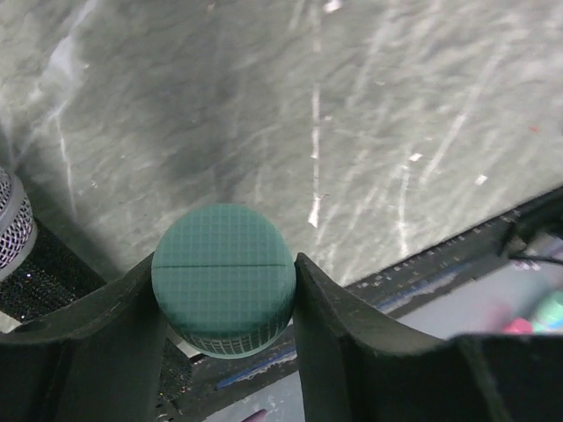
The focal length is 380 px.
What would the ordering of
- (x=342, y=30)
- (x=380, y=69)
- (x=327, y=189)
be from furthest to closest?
1. (x=327, y=189)
2. (x=380, y=69)
3. (x=342, y=30)

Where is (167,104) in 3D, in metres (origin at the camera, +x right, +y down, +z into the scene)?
(-0.053, -0.049, 0.171)

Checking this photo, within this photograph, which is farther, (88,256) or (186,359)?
(186,359)

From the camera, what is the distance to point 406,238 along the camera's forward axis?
1.193 feet

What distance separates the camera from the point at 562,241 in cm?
53.0

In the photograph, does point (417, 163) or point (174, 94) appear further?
point (417, 163)

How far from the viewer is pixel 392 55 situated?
217mm

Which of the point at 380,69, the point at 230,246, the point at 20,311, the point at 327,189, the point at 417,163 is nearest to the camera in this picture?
the point at 230,246

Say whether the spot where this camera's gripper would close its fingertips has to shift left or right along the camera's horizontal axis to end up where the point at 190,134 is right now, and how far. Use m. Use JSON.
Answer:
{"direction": "left", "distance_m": 0.027}

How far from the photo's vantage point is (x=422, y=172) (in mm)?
305

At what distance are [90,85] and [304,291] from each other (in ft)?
0.396

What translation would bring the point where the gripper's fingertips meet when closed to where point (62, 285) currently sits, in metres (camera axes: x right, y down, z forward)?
(-0.081, 0.015, 0.016)

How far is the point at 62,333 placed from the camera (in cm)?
6.7

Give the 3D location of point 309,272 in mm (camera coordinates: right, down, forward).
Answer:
(8, 19, 117)

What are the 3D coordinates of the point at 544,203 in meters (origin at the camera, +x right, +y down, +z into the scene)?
(0.296, -0.008, 0.452)

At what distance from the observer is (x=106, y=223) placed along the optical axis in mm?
196

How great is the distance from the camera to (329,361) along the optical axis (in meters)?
0.075

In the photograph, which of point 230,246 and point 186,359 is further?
point 186,359

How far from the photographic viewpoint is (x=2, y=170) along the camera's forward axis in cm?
13.3

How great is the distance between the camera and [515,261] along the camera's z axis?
0.535 metres

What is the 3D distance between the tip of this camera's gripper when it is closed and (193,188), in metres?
0.075

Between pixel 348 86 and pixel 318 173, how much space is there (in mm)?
58

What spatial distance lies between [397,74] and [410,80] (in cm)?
1.3

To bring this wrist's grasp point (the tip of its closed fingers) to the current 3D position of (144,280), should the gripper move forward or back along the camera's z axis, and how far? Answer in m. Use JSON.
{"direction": "back", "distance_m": 0.043}

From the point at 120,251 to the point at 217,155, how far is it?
80mm

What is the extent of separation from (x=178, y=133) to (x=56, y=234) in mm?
82

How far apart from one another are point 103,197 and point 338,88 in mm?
139
